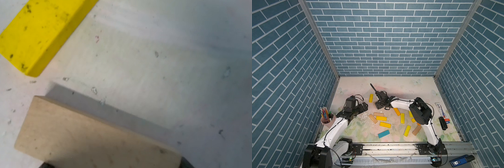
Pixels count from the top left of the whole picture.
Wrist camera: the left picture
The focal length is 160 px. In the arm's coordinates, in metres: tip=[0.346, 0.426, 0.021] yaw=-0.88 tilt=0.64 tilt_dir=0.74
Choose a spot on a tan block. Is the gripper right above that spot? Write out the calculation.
Tan block: at (97, 148)
Going straight down, the gripper lands at: (110, 164)
Error right in the picture ≈ -0.007 m
Error up in the picture ≈ 0.012 m
Picture right, in the arm's axes = (cos(yaw), sin(yaw)) = (cos(-0.88), sin(-0.88)) = (0.637, -0.771)
Picture up, in the arm's axes = (-sin(yaw), cos(yaw)) = (0.771, 0.637)
Move = error right · picture right + error up · picture up = -0.007 · (0.637, -0.771) + 0.012 · (0.771, 0.637) = (0.005, 0.013) m
New position = tip + move = (0.346, 0.426) + (0.005, 0.013) = (0.351, 0.439) m
Distance to move = √(0.005² + 0.013²) = 0.014 m
Lined up (within 0.02 m)? 0.014 < 0.02, so yes
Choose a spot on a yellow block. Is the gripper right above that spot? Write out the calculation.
Yellow block: at (54, 6)
Going straight down, the gripper lands at: (110, 164)
Error right in the picture ≈ -0.036 m
Error up in the picture ≈ 0.091 m
Picture right, in the arm's axes = (cos(yaw), sin(yaw)) = (cos(-0.88), sin(-0.88)) = (0.637, -0.771)
Picture up, in the arm's axes = (-sin(yaw), cos(yaw)) = (0.771, 0.637)
Move = error right · picture right + error up · picture up = -0.036 · (0.637, -0.771) + 0.091 · (0.771, 0.637) = (0.047, 0.086) m
New position = tip + move = (0.346, 0.426) + (0.047, 0.086) = (0.393, 0.512) m
Distance to move = √(0.047² + 0.086²) = 0.098 m
Lined up (within 0.02 m)? 0.098 ≥ 0.02, so no
